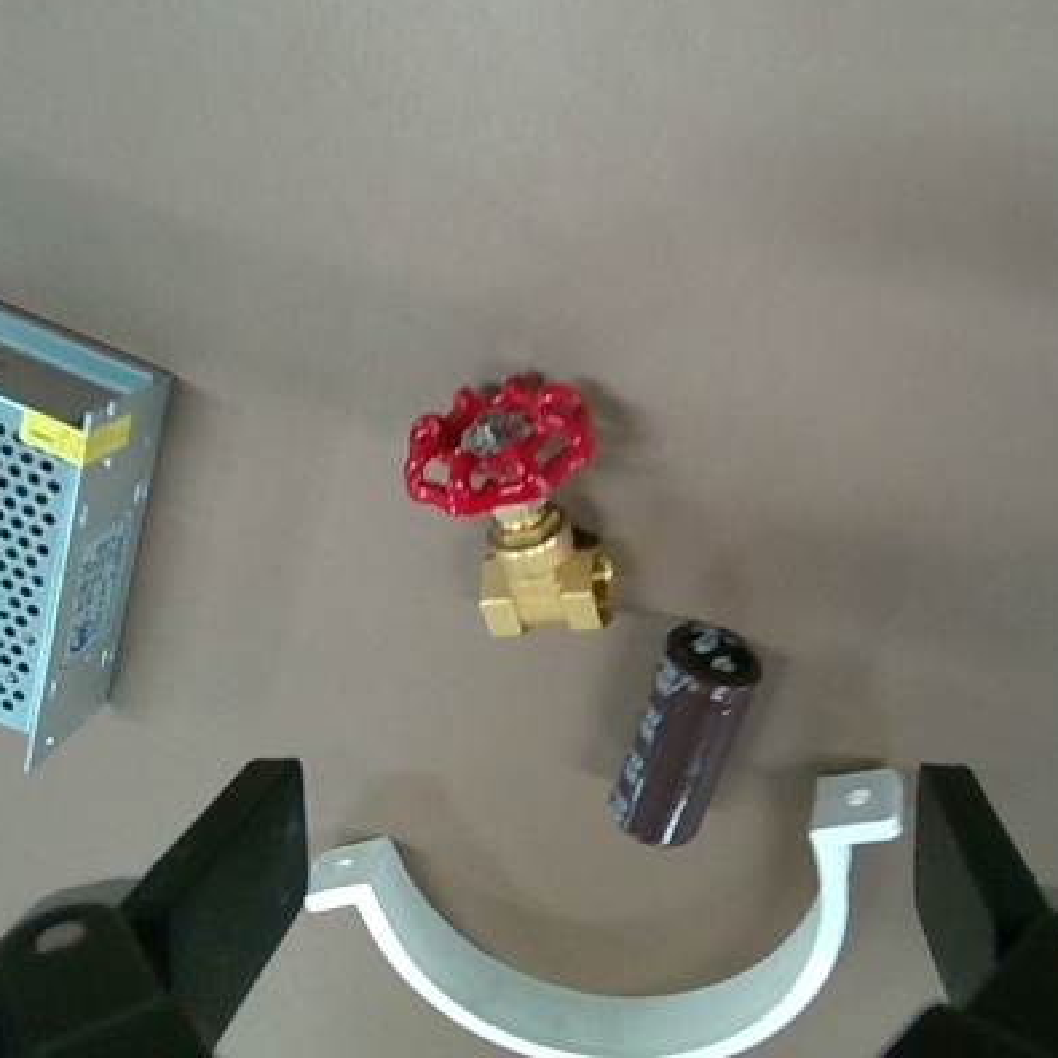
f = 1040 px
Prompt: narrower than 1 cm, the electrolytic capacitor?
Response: no

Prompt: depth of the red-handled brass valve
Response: 25.8 cm, roughly.

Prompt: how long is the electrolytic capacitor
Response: 6.8 cm, roughly.

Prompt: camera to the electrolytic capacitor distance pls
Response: Roughly 29.4 cm from the viewpoint.

